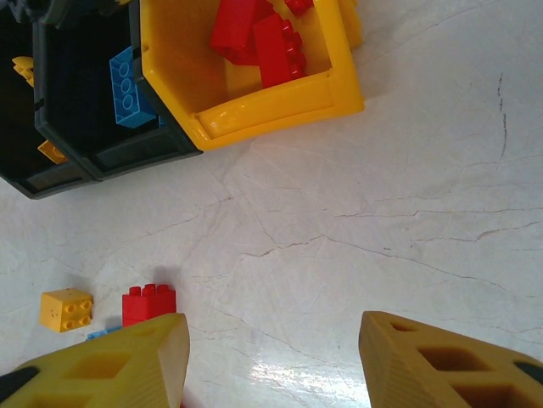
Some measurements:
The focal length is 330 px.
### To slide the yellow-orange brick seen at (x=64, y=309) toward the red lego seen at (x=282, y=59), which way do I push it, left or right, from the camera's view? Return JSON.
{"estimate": "right"}

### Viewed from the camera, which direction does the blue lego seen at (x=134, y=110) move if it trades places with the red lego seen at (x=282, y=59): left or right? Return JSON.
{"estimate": "right"}

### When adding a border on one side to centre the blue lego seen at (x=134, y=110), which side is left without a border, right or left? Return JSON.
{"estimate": "right"}

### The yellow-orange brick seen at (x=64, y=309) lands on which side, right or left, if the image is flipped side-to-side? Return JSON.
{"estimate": "right"}

